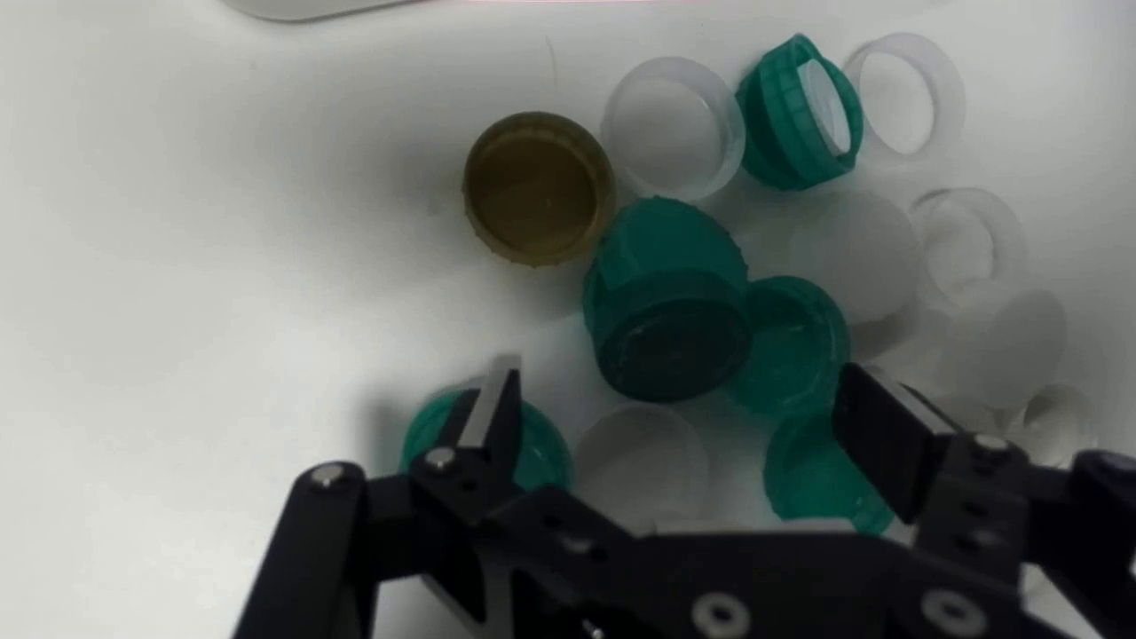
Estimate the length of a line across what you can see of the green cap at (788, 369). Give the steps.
Physical span ≈ 4.2 cm
Opposite edges: (778, 421), (806, 280)
Span in pixels = √((806 - 778)² + (421 - 280)²) = 144 px
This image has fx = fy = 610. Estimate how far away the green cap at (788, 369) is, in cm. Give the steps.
Depth = focal length × physical span / span in pixels = 610 × 4.2 / 144 = 17.8 cm
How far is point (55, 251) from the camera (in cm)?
14.2
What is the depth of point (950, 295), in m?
0.199
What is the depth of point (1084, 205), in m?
0.216
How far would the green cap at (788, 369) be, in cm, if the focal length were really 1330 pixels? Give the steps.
Depth = focal length × physical span / span in pixels = 1330 × 4.2 / 144 = 38.8 cm
